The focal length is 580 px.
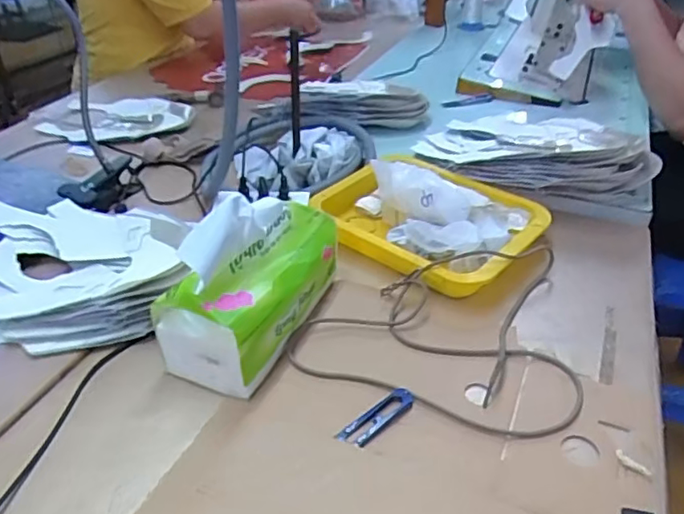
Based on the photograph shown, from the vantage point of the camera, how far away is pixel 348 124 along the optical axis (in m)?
0.864

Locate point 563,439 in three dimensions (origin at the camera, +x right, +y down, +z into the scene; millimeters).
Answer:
(187, 154, 487)

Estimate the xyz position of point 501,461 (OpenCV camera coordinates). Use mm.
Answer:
(129, 166, 470)

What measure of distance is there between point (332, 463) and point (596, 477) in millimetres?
210

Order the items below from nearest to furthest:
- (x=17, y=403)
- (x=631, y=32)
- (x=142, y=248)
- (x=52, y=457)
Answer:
(x=52, y=457) < (x=17, y=403) < (x=142, y=248) < (x=631, y=32)

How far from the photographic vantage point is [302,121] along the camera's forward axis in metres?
0.924

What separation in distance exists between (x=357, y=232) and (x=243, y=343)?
0.807ft

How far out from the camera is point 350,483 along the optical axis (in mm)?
445

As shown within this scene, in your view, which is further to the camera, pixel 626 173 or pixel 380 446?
pixel 626 173

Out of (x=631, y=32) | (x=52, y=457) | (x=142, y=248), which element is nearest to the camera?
(x=52, y=457)

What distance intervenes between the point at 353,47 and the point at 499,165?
0.725 m

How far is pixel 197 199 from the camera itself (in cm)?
79.4

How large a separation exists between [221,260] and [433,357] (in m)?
0.224

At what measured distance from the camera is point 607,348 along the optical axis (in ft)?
1.909

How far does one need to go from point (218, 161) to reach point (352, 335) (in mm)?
359

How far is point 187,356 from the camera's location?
1.696 ft

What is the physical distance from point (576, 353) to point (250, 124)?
60.0 centimetres

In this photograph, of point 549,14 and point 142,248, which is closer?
point 142,248

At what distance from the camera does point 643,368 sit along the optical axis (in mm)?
553

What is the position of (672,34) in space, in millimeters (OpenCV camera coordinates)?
(612, -412, 1072)

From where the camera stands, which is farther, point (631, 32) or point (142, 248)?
point (631, 32)

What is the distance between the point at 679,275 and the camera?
3.580ft

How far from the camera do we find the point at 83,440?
48.2cm
